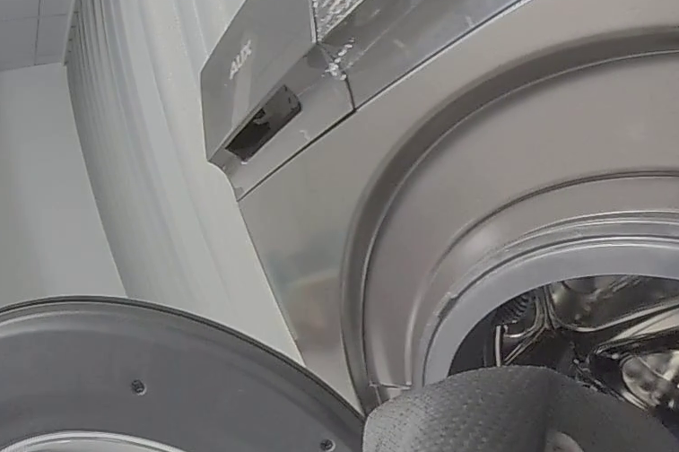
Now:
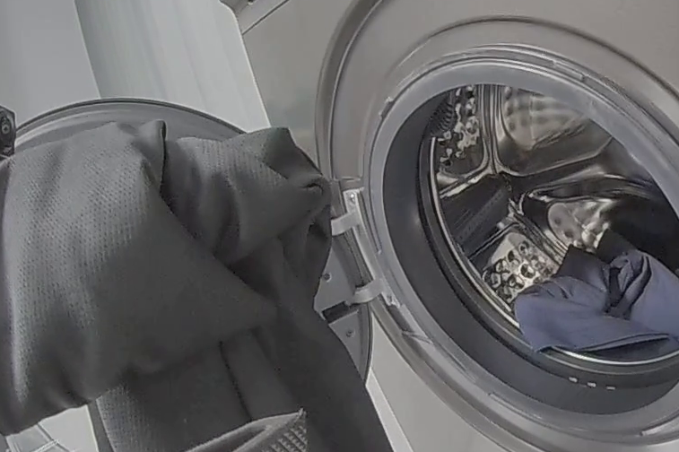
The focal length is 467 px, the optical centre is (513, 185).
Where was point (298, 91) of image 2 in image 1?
[314, 281]
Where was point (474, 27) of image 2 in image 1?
[585, 188]
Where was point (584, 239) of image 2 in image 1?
[664, 393]
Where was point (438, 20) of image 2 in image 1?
[522, 180]
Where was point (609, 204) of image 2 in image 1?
out of view
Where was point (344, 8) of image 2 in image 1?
[371, 169]
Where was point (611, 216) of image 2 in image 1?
out of view
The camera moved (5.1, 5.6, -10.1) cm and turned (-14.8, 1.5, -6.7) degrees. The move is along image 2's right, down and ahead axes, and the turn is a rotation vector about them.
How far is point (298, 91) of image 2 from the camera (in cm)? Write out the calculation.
In image 1: (314, 281)
Lens distortion: too large to triangulate
Estimated depth ≈ 41.8 cm
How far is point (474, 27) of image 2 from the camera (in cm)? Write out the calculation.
In image 1: (585, 188)
Lens distortion: small
With the camera's turn undone = (585, 188) rotated by (14.8, -1.5, 6.7) degrees = (581, 73)
Parallax in x = 581 − 474 = 107 px
Pixels from centre = 581 − 513 = 68 px
Depth = (focal length × move right − pixels from centre × move ahead) ÷ parallax = (467 × 5.1 − 68 × (-10.1)) ÷ 107 = (2381.7 − (-686.8)) ÷ 107 = 3068.5 ÷ 107 = 28.7 cm
